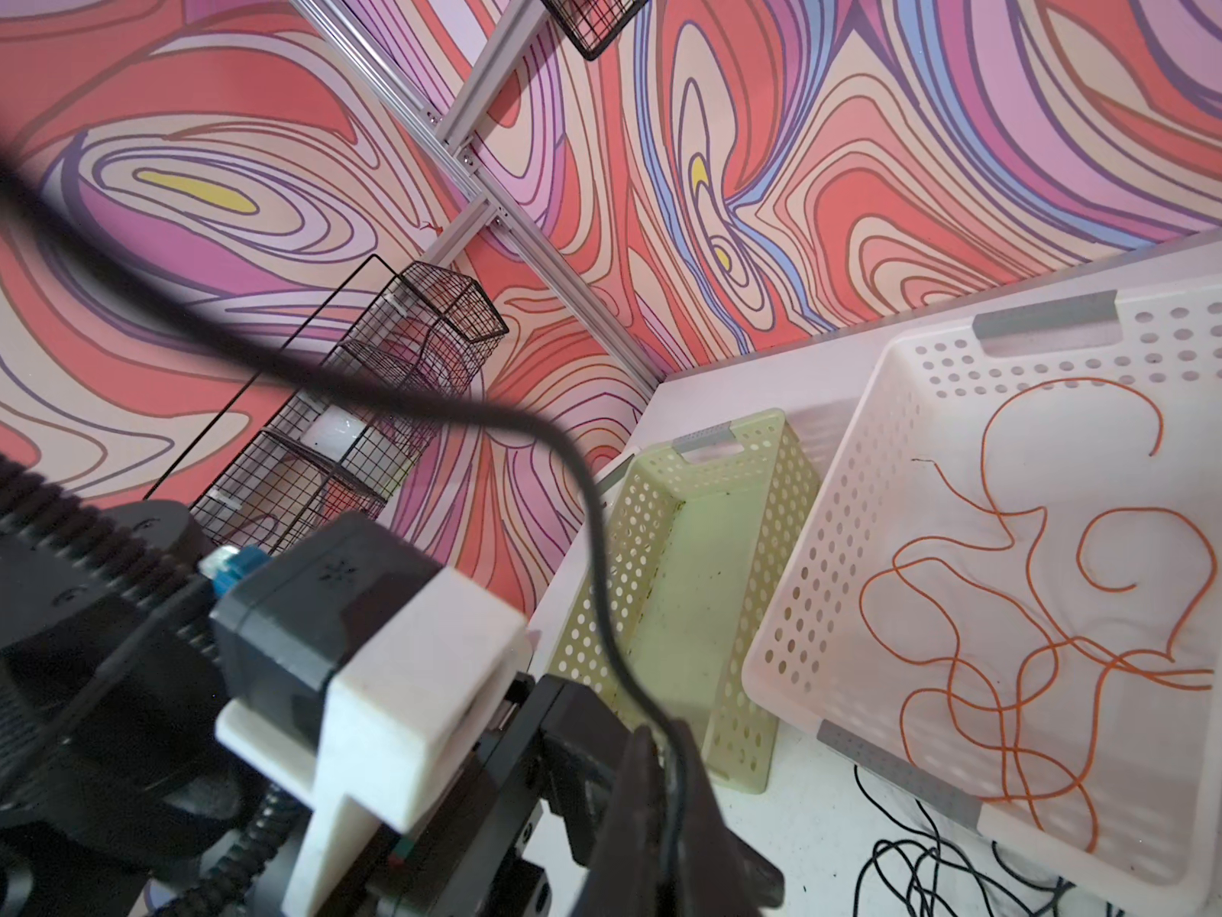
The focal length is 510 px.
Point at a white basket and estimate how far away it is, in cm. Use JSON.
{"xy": [1179, 341], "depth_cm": 30.4}
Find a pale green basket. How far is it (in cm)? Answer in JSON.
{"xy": [706, 520], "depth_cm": 58.1}
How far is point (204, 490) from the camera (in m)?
0.536
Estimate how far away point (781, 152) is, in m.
0.536
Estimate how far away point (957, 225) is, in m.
0.501
